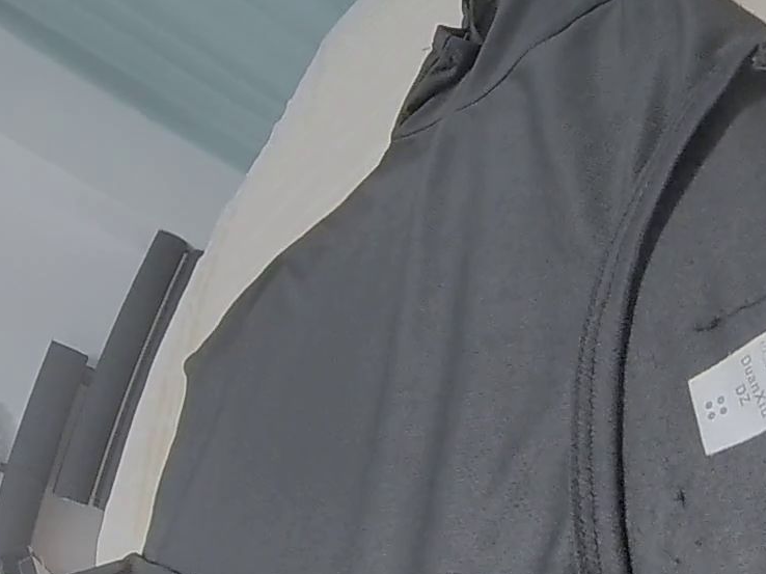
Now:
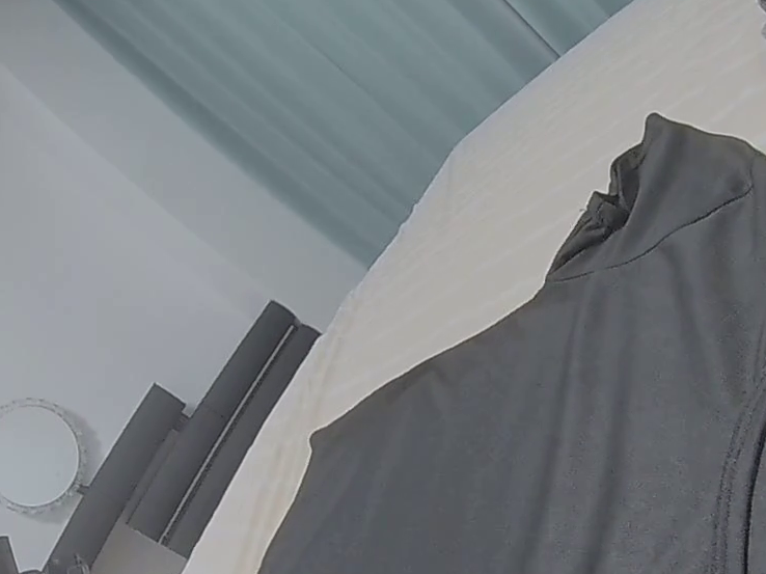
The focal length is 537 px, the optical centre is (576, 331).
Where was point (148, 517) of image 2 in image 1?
[73, 482]
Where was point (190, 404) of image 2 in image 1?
[93, 355]
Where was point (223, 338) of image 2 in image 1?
[118, 280]
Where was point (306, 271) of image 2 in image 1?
[192, 192]
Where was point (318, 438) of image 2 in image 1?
[191, 364]
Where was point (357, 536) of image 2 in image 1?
[224, 467]
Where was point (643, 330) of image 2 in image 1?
[491, 172]
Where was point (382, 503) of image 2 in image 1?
[243, 427]
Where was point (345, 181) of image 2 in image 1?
[219, 89]
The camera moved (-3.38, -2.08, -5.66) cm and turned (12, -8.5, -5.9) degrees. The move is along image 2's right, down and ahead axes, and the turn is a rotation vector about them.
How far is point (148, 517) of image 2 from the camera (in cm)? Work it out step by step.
Match in image 1: (73, 482)
Lens distortion: too large to triangulate
Depth: about 174.1 cm
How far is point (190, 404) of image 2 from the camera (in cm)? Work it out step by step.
Match in image 1: (93, 355)
Lens distortion: too large to triangulate
Depth: about 206.3 cm
